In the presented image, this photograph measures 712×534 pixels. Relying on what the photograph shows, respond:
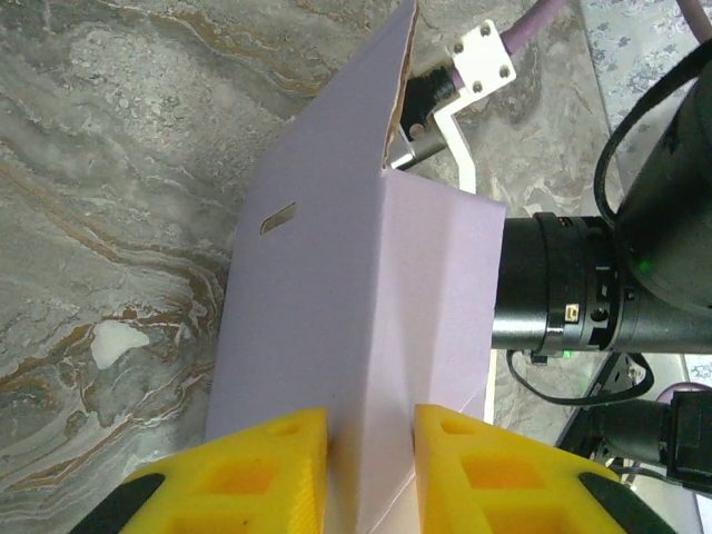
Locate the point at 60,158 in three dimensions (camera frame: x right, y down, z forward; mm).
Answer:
(-119, -43, 171)

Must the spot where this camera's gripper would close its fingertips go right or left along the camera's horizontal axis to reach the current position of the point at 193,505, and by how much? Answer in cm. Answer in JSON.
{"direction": "left", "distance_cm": 2.4}

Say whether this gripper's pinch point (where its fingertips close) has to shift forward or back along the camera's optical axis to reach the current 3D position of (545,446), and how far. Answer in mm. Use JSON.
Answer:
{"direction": "back", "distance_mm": 23}

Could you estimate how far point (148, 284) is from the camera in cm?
19.0

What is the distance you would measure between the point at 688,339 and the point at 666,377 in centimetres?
60.1

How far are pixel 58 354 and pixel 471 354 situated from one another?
15.8 cm

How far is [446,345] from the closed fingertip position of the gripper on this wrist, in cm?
2.6

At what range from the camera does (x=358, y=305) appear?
95 millimetres

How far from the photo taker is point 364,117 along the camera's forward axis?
112mm

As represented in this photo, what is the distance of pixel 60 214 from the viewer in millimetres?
170

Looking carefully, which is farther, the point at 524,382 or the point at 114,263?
the point at 524,382

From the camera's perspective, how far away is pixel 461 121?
0.344 meters

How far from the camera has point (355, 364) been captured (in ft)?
0.302

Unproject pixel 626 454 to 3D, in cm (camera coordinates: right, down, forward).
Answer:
(26.4, 18.6, 42.9)

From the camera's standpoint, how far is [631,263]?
0.150 meters

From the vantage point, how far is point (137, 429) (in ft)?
0.604

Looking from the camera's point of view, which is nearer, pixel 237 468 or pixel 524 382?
pixel 237 468

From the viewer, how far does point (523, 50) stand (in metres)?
0.415

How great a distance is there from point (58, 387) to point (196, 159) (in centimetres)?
11.2

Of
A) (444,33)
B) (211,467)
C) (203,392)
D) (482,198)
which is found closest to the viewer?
(211,467)

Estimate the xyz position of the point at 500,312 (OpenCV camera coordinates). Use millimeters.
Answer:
(54, 17, 169)

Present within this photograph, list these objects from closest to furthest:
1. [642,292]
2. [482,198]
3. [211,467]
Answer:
[211,467], [482,198], [642,292]

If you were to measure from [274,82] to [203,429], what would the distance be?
7.13 inches

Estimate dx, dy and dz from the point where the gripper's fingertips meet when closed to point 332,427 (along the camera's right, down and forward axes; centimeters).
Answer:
(-0.8, 0.0, 0.3)

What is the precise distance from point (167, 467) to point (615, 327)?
15.8 centimetres

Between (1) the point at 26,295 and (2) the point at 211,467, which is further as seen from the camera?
(1) the point at 26,295
